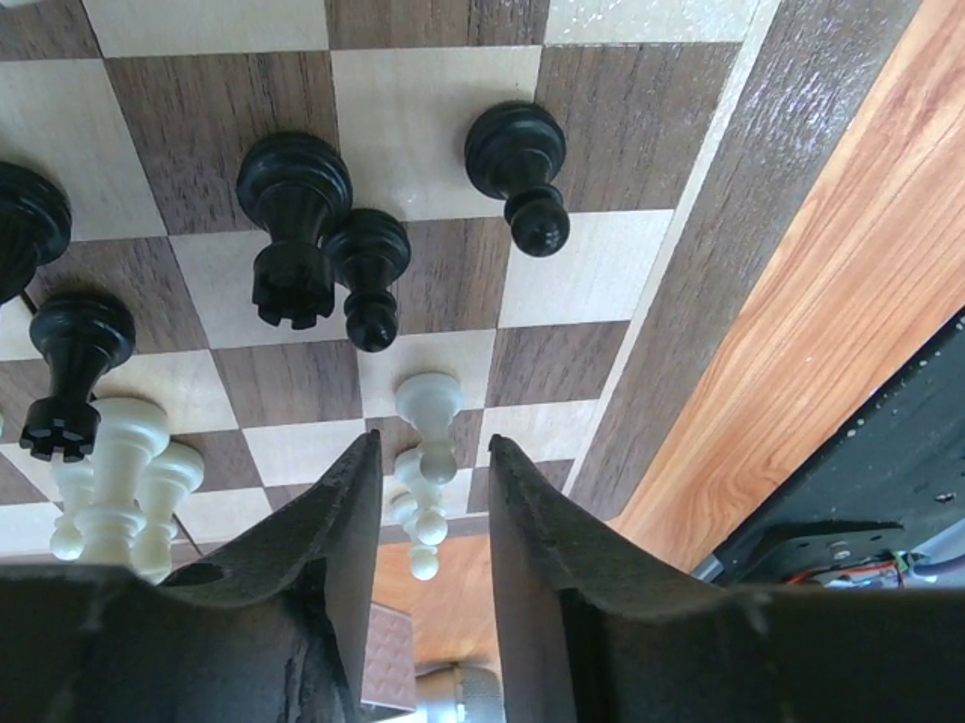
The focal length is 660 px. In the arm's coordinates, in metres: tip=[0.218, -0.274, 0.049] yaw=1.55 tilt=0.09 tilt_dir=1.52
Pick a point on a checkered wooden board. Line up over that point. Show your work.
Checkered wooden board: at (121, 94)
Where the gripper would land: (433, 425)
Gap right in the image ≈ -0.044 m
Gap up in the image ≈ 0.081 m
Image right, in the arm's axes = (cos(yaw), sin(yaw)) = (cos(1.55), sin(1.55)) = (0.021, 1.000)
Image up, in the arm's axes = (-sin(yaw), cos(yaw)) = (-1.000, 0.021)
Move = gap right * image right + gap up * image up = -0.044 * (0.021, 1.000) + 0.081 * (-1.000, 0.021) = (-0.082, -0.042) m
Goal = tip + move = (0.218, -0.274) + (-0.082, -0.042) = (0.136, -0.316) m
Distance to move = sqrt((-0.082)^2 + (-0.042)^2) = 0.092 m
Lined up before moving (within 0.02 m)? 0.092 >= 0.02, so no
